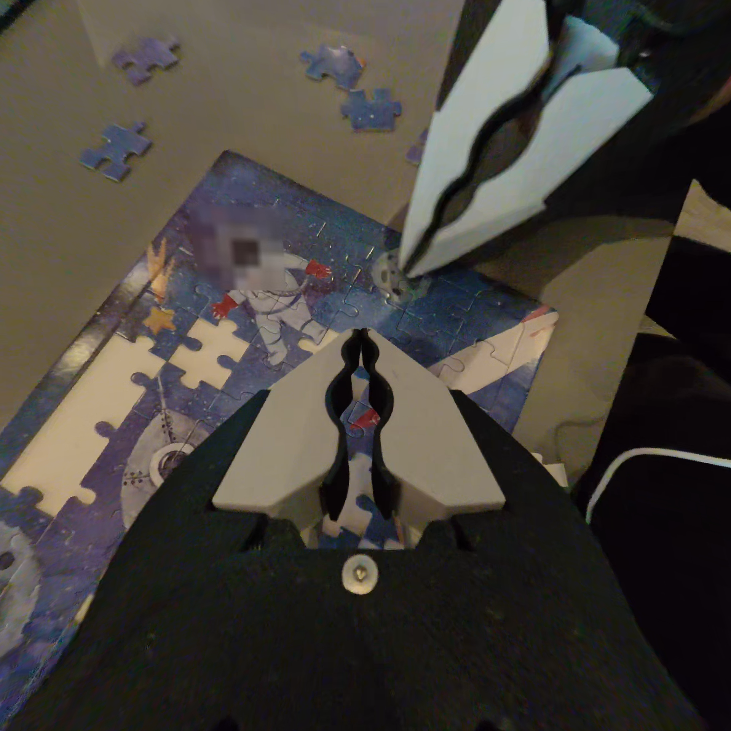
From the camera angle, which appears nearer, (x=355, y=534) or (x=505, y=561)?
(x=505, y=561)

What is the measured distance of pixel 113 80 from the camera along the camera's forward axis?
0.189m

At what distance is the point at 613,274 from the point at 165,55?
30.7 centimetres

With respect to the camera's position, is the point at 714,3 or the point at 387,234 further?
the point at 387,234

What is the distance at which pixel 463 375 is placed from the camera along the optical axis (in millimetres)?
160

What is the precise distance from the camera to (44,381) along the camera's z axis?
148 millimetres

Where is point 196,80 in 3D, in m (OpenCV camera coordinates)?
(-0.106, -0.179, 0.193)

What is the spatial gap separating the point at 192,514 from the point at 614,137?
17.1 cm

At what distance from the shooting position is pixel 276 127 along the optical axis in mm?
188

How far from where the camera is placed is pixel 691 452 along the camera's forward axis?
0.152m

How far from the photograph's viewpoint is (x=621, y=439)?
0.161 metres

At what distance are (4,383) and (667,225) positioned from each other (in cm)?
37.4

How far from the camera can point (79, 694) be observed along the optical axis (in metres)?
0.040

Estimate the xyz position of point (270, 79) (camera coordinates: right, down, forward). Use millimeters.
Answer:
(-60, -183, 196)

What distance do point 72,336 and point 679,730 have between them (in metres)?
0.228

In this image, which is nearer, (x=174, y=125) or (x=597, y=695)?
(x=597, y=695)

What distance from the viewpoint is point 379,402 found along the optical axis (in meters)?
0.110
